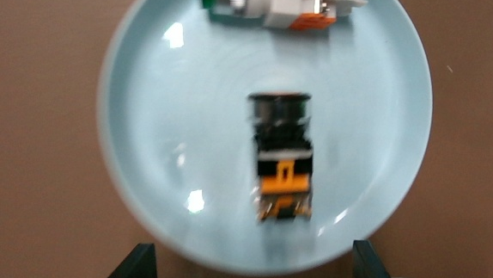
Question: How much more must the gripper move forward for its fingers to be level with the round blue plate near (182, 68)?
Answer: The fingertips would draw level with the round blue plate near (182, 68) after a forward move of 2.9 cm.

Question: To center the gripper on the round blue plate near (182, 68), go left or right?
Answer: To center on the round blue plate near (182, 68), the arm must translate left.

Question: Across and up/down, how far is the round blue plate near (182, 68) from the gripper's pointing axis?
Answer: To line the gripper up with the round blue plate near (182, 68) in its own frame, it should move 4.3 cm to the left and 9.1 cm up.

